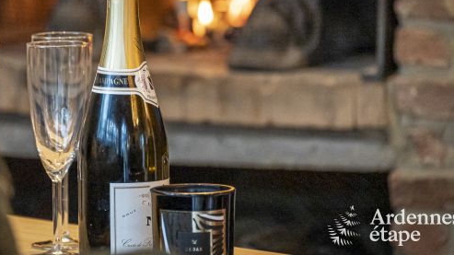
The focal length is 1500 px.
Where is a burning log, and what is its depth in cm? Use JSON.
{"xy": [306, 24], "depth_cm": 254.9}
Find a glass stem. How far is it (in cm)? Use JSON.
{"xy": [57, 215], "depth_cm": 153.0}
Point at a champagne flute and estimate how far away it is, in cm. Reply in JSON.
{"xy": [64, 182], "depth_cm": 155.1}
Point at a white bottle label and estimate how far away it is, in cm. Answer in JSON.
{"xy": [126, 83], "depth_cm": 151.5}
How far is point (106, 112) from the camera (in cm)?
154.5
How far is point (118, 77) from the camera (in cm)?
151.4
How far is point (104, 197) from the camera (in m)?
1.49
